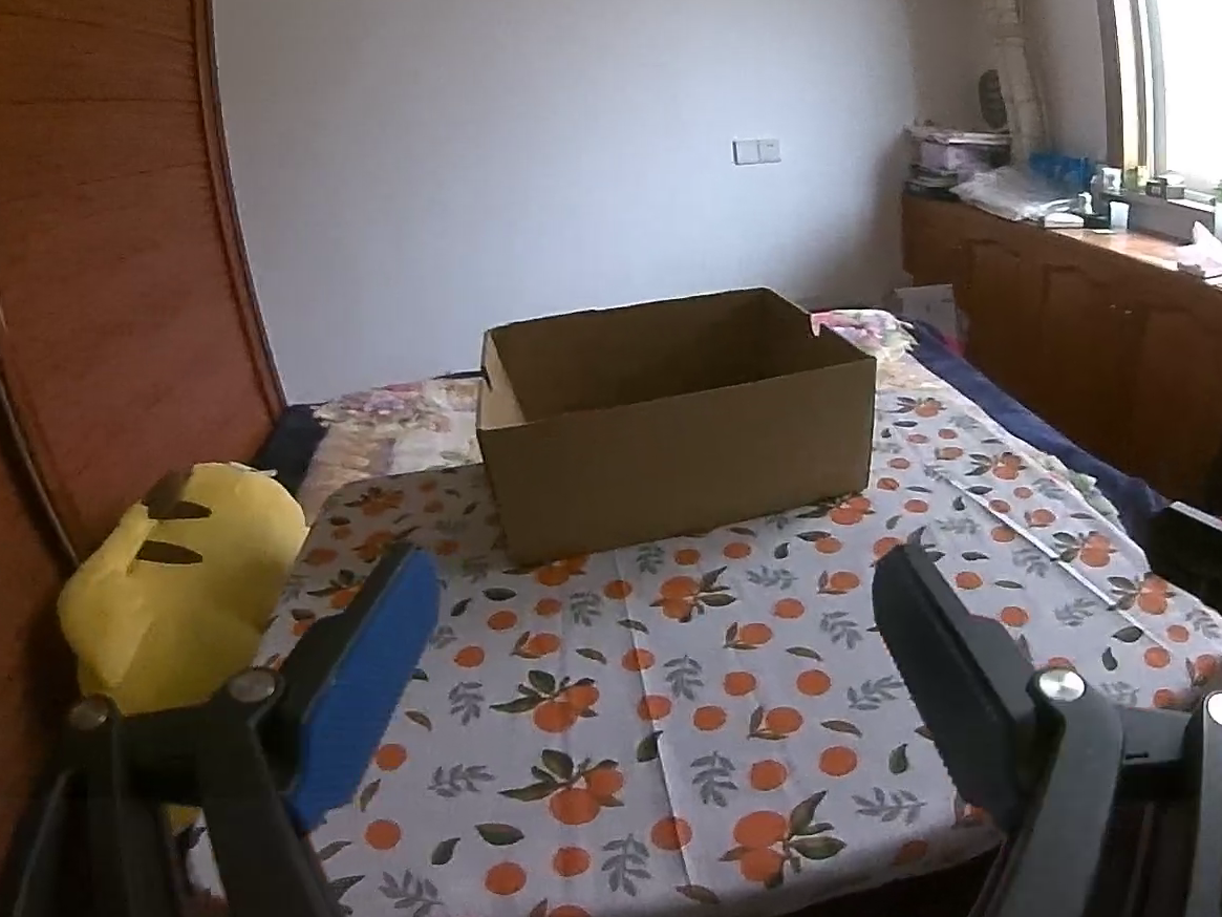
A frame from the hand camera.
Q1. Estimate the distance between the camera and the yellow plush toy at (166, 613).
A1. Around 49.0cm

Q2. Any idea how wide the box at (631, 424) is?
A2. Around 30.2cm

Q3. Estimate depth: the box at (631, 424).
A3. Around 45.1cm

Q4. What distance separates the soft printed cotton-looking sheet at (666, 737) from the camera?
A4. Around 32.6cm

